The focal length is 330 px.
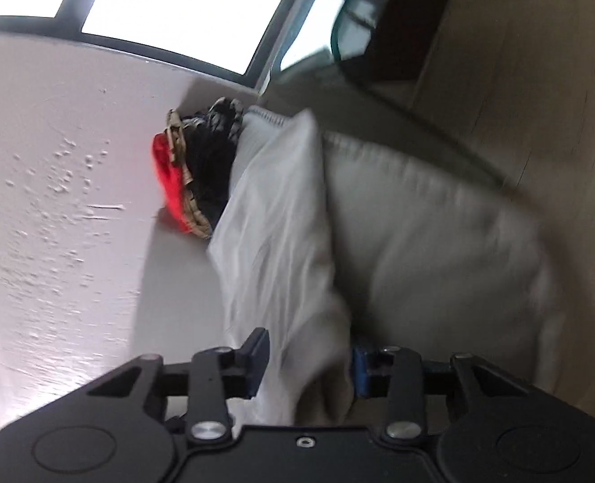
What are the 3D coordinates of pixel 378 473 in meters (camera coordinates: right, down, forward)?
(0.013, 0.038, 0.044)

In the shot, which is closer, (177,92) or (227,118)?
(227,118)

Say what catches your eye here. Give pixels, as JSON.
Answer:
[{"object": "white garment", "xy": [297, 350]}]

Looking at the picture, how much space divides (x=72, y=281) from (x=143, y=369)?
0.948 meters

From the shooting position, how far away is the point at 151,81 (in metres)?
0.687

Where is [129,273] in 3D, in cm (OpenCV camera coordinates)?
(-46.8, 8.5, 84.0)

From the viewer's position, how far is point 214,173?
0.522 m

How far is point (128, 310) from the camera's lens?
0.876 m

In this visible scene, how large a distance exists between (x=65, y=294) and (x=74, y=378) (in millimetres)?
347

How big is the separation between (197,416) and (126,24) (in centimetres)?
97.7

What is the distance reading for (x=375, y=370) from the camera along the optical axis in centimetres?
8.9

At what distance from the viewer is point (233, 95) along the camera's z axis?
2.484ft

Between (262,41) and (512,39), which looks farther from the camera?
(262,41)

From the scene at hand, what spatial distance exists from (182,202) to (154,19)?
57.1cm

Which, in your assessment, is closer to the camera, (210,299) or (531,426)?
(531,426)

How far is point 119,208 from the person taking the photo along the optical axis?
2.531 feet

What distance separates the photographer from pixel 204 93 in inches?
28.75

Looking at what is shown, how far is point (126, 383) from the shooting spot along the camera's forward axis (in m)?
0.074
